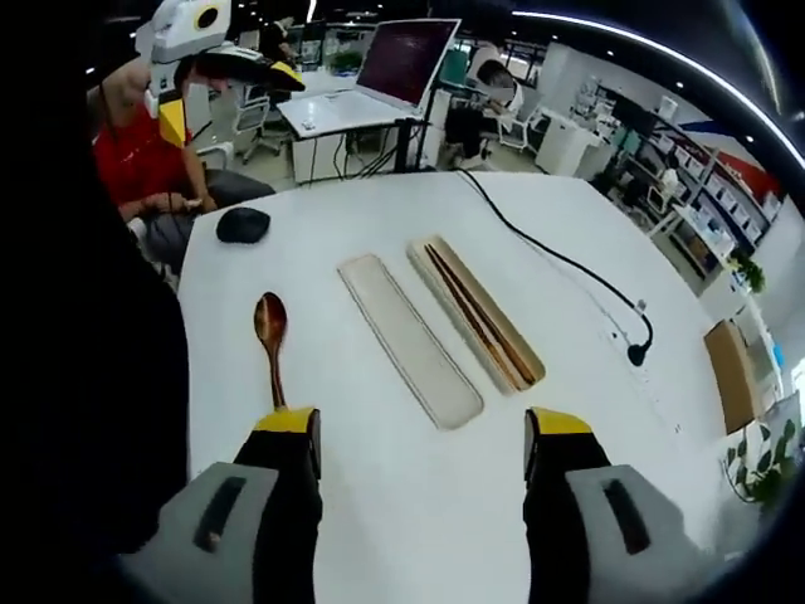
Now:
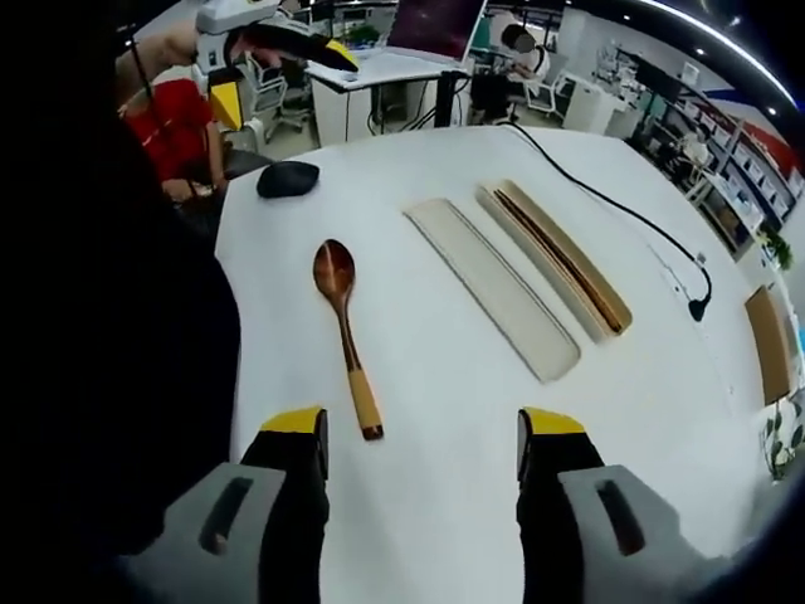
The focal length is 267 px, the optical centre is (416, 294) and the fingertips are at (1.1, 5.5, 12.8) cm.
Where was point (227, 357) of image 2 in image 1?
[183, 388]
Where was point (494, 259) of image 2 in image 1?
[411, 316]
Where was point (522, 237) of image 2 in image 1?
[442, 293]
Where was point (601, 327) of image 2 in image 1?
[511, 380]
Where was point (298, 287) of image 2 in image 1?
[240, 331]
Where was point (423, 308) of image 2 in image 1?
[340, 361]
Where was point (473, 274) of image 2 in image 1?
[388, 332]
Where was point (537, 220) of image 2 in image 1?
[460, 276]
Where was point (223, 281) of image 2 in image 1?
[180, 319]
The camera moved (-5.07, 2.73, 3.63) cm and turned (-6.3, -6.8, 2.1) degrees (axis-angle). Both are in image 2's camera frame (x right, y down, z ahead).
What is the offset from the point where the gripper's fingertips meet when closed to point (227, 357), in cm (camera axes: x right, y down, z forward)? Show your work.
Same point in image 1: (183, 388)
Lens distortion: too large to triangulate
Estimated depth: about 19.0 cm
Right of the camera: about -16.9 cm
Down from the camera: about 5.7 cm
Offset = (right, down, depth) - fingertips = (-16.9, 5.7, 19.0) - (1.1, 5.5, 12.8) = (-18.0, 0.2, 6.2) cm
Between the fingers? no
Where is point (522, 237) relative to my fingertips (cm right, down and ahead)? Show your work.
Same point in image 1: (442, 293)
Lens distortion: too large to triangulate
Estimated depth: about 27.6 cm
Right of the camera: about 11.9 cm
Down from the camera: about -6.4 cm
Offset = (right, down, depth) - fingertips = (11.9, -6.4, 27.6) - (1.1, 5.5, 12.8) = (10.8, -11.9, 14.8) cm
Between the fingers? no
